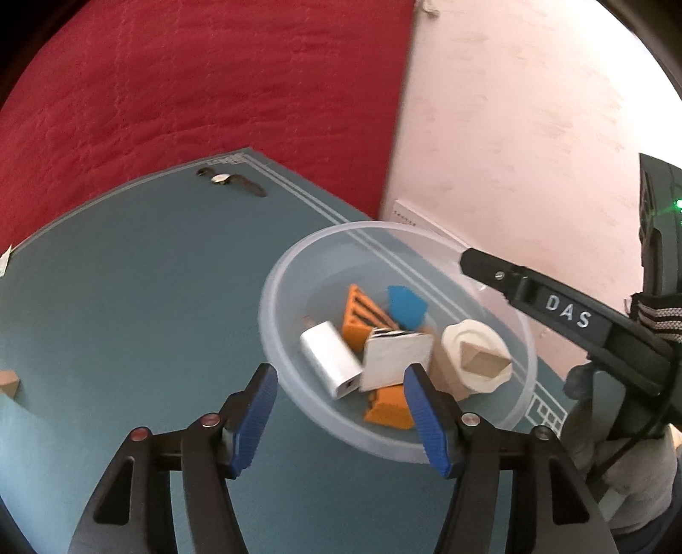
- Is pixel (246,416) nearer than 4.4 cm to the camera or not? (Y/N)
- N
- Estimate how far from the lens pixel (384,470) is. Reply in plain English.
- Around 14.0 cm.
- Pixel (461,92) — depth? Reply in plain English.
- Its depth is about 52.4 cm.
